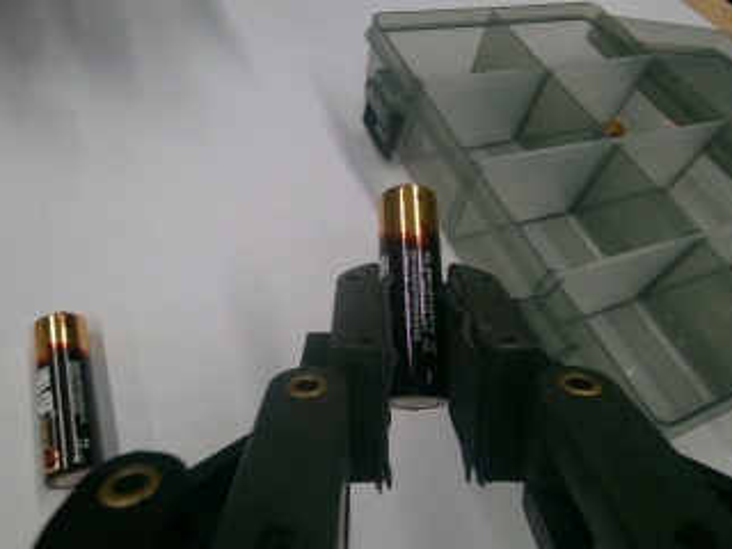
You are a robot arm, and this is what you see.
Give me the range from the camera to the point at (664,156). Answer in millimeters. A rough figure will do.
Answer:
213 millimetres
Is the point at (156,257) or is the point at (122,399) the farther one from the camera?
Answer:
The point at (156,257)
Find which of the point at (406,83) and the point at (332,348) lies farther from the camera.
Answer:
The point at (406,83)
